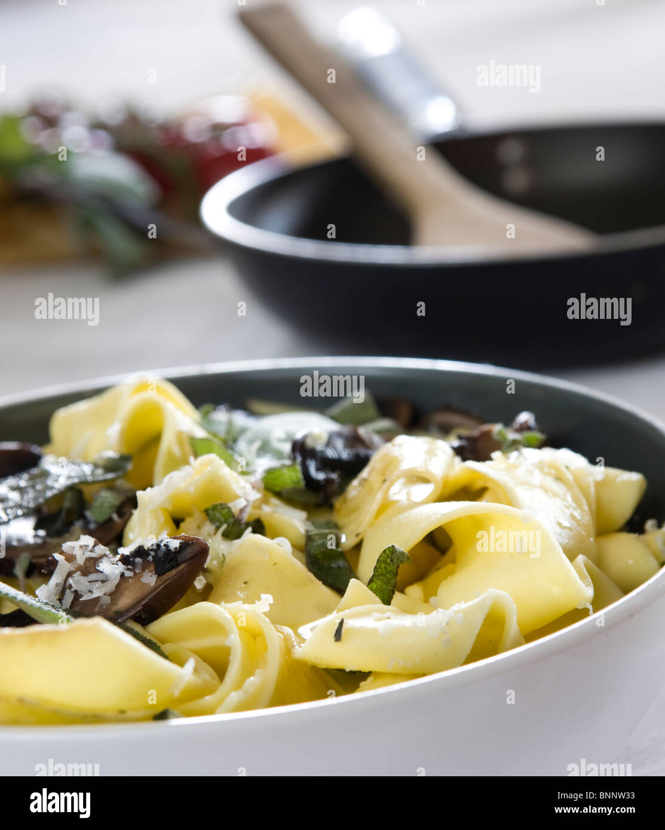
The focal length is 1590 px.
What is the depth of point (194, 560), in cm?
36.6
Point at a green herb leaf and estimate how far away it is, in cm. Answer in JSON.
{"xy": [327, 556], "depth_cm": 39.6}
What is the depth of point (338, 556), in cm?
39.8
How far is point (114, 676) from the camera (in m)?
0.33
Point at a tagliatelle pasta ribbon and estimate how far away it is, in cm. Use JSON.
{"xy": [485, 563], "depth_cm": 36.9}
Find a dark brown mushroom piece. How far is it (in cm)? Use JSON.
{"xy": [133, 578], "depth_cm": 36.3}
